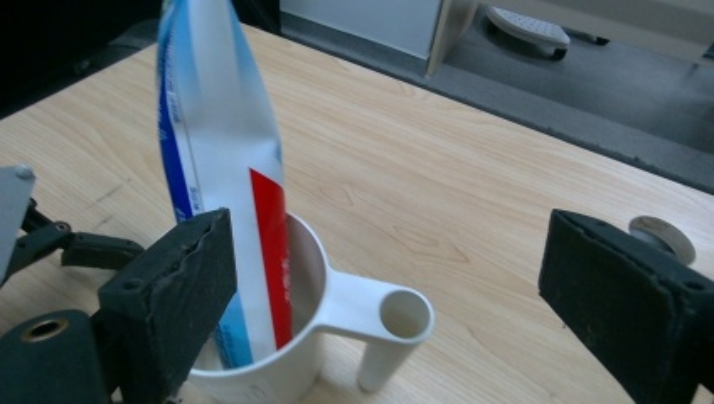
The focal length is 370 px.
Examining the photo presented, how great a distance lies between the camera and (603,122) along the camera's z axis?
1342 mm

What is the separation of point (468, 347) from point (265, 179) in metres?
0.171

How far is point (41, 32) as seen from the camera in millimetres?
1132

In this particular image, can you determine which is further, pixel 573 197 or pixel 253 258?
pixel 573 197

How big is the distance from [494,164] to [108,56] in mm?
1572

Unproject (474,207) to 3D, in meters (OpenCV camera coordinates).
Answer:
(0.098, 0.004, 0.302)

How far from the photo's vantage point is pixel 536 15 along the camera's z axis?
46.41 inches

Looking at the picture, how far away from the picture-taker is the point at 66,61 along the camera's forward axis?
1.235 meters

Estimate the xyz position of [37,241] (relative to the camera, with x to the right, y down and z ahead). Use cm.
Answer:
(-17.1, 2.1, 19.5)

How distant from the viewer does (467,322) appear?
9.40 inches

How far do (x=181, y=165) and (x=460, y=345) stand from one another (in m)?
0.193

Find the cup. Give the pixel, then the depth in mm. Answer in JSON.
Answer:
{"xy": [332, 324], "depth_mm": 133}

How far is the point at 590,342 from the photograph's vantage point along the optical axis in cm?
7.8

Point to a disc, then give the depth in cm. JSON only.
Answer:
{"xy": [664, 236], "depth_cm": 30.7}

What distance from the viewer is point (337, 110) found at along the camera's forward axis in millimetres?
371

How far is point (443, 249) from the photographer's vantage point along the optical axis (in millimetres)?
273

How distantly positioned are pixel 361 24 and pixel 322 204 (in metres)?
1.454

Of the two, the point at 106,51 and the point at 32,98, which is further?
the point at 106,51

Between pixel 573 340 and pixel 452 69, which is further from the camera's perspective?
pixel 452 69
